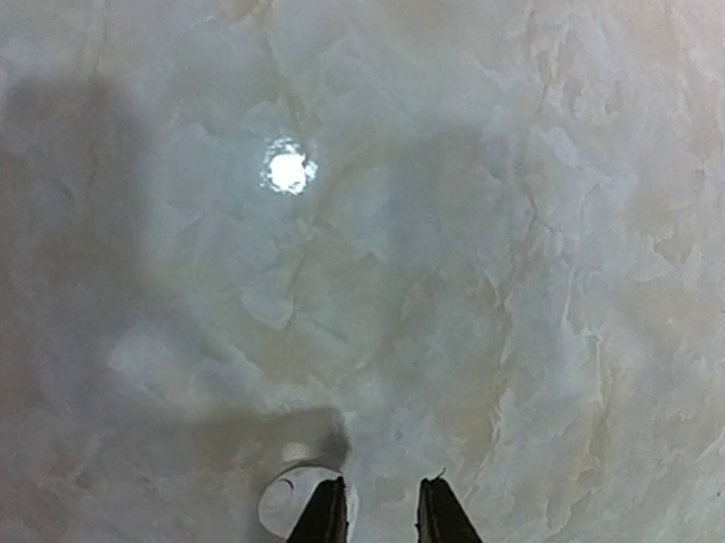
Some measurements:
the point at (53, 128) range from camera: 0.095 metres
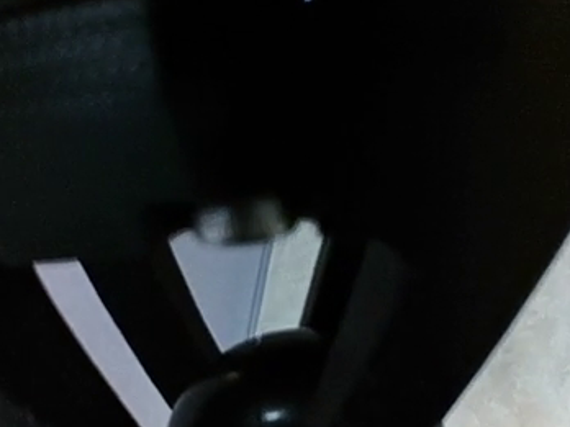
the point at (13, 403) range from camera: 0.041 metres
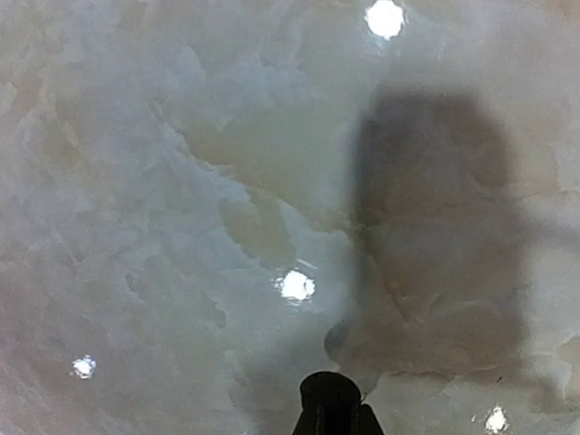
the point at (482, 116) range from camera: 0.087 metres
